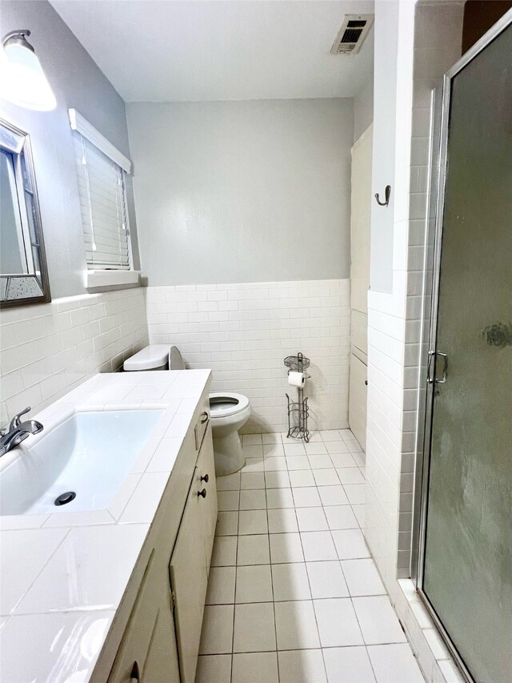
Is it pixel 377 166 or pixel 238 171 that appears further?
pixel 238 171

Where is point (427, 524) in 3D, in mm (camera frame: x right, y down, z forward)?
(606, 644, 1213)

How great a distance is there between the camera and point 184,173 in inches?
94.5

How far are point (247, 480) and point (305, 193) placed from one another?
6.55ft

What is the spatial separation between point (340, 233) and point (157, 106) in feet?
4.98

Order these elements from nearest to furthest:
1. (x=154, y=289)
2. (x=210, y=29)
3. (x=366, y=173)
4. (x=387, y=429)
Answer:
(x=387, y=429) → (x=210, y=29) → (x=366, y=173) → (x=154, y=289)

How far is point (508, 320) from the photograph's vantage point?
835 mm

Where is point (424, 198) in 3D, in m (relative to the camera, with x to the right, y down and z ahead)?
(0.53, -0.45, 1.08)

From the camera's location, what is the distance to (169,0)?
147 centimetres

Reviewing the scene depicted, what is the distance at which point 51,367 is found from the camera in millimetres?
1314

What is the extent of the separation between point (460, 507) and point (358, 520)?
0.91 meters

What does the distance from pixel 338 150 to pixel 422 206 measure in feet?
5.26

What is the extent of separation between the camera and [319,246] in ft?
8.27

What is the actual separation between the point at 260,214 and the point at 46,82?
1.53m

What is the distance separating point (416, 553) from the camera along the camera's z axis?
4.18 ft

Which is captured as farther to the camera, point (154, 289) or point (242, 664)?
point (154, 289)

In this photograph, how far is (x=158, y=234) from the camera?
2469 millimetres

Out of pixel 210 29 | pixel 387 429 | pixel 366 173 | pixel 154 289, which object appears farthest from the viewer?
pixel 154 289

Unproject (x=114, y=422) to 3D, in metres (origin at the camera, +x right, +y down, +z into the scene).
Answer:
(-0.51, 0.29, 1.24)

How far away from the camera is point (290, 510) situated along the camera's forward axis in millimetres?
1891

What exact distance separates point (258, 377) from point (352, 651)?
171cm

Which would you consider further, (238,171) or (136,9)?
(238,171)

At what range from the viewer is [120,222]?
2213mm
